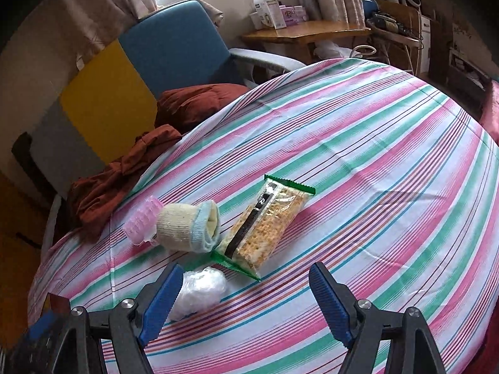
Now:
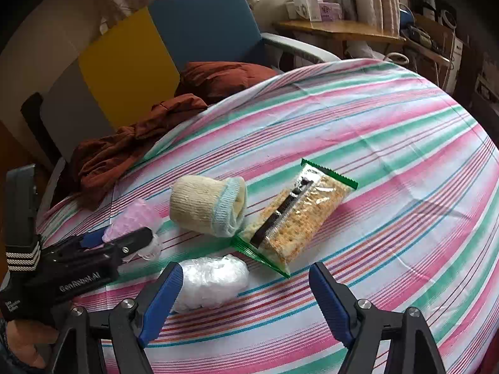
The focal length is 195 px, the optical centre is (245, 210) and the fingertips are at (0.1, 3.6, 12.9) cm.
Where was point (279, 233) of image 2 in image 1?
[247, 243]
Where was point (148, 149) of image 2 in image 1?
[135, 183]
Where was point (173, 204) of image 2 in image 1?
[159, 230]
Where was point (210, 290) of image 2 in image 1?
[194, 296]
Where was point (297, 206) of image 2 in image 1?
[260, 218]
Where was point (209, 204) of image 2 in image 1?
[186, 227]
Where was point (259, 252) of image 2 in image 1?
[233, 262]
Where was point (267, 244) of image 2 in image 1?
[238, 254]
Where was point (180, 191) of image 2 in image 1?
[163, 219]
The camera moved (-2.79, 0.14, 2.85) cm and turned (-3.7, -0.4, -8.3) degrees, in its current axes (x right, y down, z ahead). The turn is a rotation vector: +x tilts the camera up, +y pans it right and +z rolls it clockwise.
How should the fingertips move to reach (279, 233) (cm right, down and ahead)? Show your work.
Match in image 1: (247, 243)
Lens distortion: small
Without the rotation = (247, 243) rotated by (3.7, 0.4, 8.3) degrees = (244, 230)
Disparity in x = 244 - 279 = -35 px
Pixels from centre = 244 - 245 = -1 px
Depth = (focal length * move right - pixels from centre * move ahead) / disparity = (195 * (-2.79) - (-1) * 2.85) / (-35) = (-544.05 - (-2.85)) / (-35) = -541.2 / (-35) = 15.5 cm
Right of the camera = (x - centre x) * depth / focal length = (279 - 245) * 15.5 / 195 = 2.7 cm
Down from the camera = (y - centre y) * depth / focal length = (233 - 210) * 15.5 / 195 = 1.8 cm
From the fingertips = (right, down, depth) - fingertips = (2.7, 1.8, 15.5) - (0.1, 3.6, 12.9) = (2.6, -1.8, 2.6) cm
Would the fingertips close on that exact spot? no
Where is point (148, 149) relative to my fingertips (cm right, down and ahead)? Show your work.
Match in image 1: (135, 183)
Lens distortion: too large to triangulate
Estimated depth ≈ 26.7 cm
Right of the camera ≈ -15.1 cm
Down from the camera ≈ -9.5 cm
From the fingertips = (right, down, depth) - fingertips = (-15.1, -9.5, 26.7) - (0.1, 3.6, 12.9) = (-15.2, -13.1, 13.8) cm
Would the fingertips close on that exact spot? no
